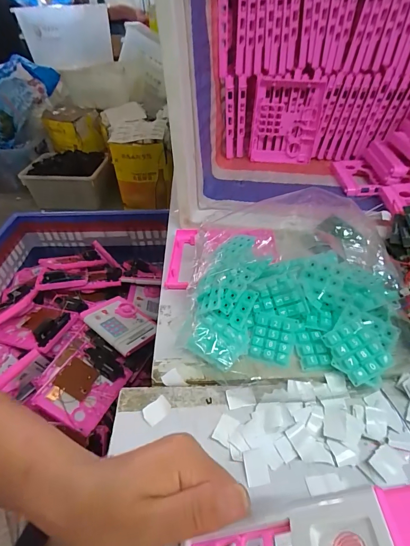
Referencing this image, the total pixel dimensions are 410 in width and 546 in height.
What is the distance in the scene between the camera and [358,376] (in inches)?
12.81

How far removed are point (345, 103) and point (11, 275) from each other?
1.059m

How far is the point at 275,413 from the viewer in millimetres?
317

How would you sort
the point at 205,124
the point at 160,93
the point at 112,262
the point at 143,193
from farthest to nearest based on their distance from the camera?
the point at 160,93 > the point at 143,193 > the point at 112,262 > the point at 205,124

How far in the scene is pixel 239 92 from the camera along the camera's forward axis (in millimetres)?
649

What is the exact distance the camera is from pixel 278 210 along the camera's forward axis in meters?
0.545

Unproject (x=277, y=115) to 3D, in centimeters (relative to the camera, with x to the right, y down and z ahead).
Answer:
(15.1, -32.9, 66.3)

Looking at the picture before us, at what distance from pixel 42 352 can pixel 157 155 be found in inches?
45.43

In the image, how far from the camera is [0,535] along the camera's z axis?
0.298 m

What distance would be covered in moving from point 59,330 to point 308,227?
1.998 ft

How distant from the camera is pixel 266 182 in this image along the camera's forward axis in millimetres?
655

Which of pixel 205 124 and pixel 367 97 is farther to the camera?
pixel 367 97

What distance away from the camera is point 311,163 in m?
0.708

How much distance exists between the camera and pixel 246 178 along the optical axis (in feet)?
2.205

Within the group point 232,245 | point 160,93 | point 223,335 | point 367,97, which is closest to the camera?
point 223,335

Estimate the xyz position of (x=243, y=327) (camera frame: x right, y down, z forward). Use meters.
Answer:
(0.046, 0.064, 0.373)

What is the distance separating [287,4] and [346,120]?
236 mm

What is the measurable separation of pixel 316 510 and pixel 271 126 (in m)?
0.684

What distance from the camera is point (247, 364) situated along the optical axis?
0.359m

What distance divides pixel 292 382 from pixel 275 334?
0.055 meters

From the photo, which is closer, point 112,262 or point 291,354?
point 291,354

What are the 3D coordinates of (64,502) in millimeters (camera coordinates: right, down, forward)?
(-80, 132, 183)

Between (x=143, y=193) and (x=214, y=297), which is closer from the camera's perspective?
(x=214, y=297)
